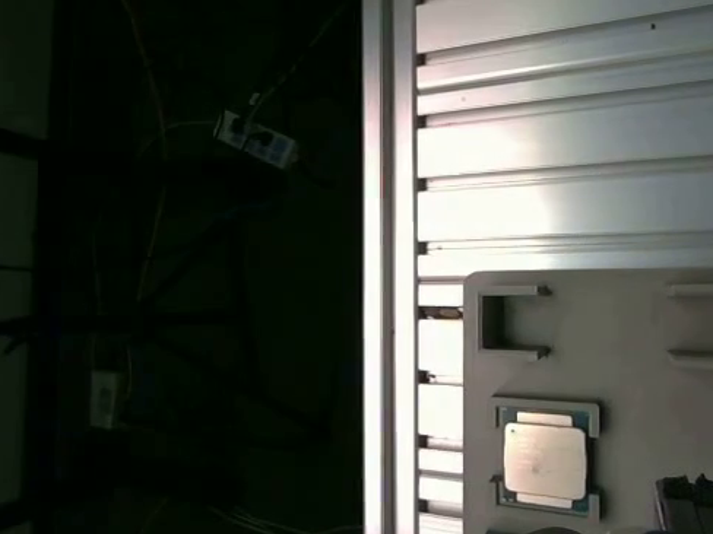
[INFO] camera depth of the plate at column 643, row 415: 0.291 metres
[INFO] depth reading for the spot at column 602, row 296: 0.307 metres
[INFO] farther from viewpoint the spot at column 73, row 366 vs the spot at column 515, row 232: The spot at column 73, row 366
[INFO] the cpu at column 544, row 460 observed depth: 0.311 metres
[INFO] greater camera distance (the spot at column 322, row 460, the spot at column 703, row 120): The spot at column 322, row 460
